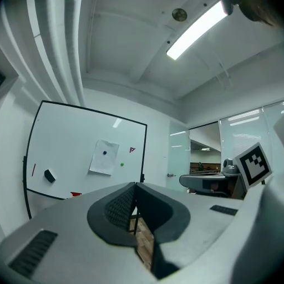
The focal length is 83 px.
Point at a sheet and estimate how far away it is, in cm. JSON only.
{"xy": [104, 156], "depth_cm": 74.5}
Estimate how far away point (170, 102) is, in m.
2.385
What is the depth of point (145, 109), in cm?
186.3
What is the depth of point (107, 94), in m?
1.557
